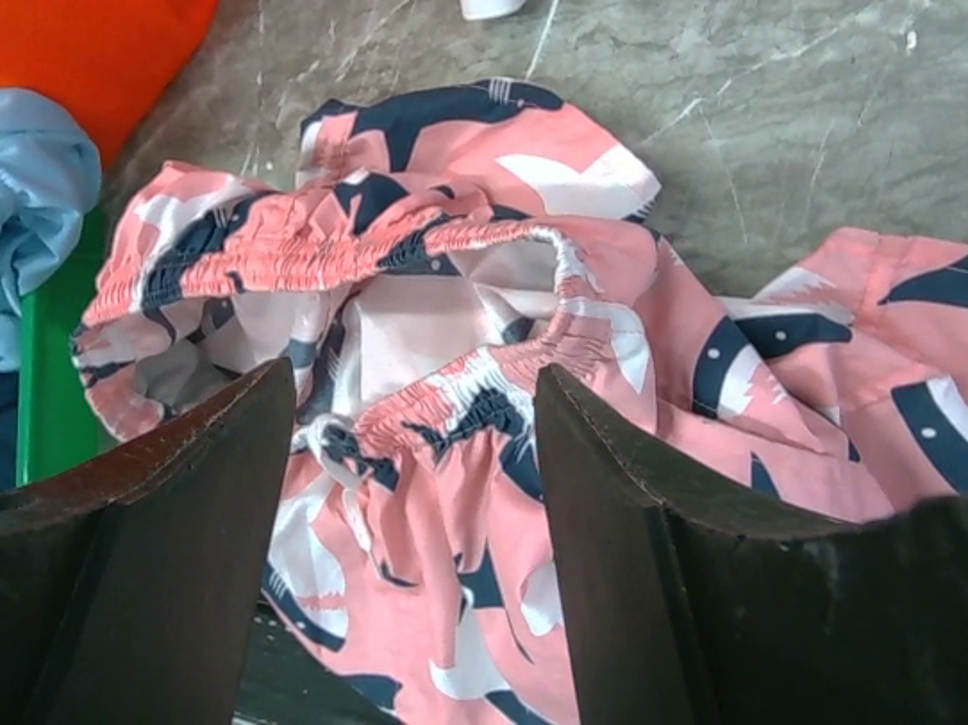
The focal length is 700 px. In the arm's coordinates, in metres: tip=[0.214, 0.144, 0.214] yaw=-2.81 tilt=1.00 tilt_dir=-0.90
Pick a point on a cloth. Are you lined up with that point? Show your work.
Cloth: pixel (459, 247)
Where the gripper would land if lowered vertically: (630, 348)
Offset right in the image ≈ -0.028 m
Offset up in the image ≈ 0.037 m
Image right, in the arm's axes = (cos(yaw), sin(yaw)) = (cos(-2.81), sin(-2.81)) = (-0.946, -0.326)
Image up, in the arm's axes = (-sin(yaw), cos(yaw)) = (0.326, -0.946)
Move = offset right * image right + offset up * image up = -0.028 * (-0.946, -0.326) + 0.037 * (0.326, -0.946) = (0.039, -0.026) m
New position = tip + move = (0.214, 0.144) + (0.039, -0.026) = (0.253, 0.118) m
Length of the move = sqrt(0.039^2 + (-0.026)^2) = 0.047 m
Lined up (within 0.02 m)? 0.047 >= 0.02, so no
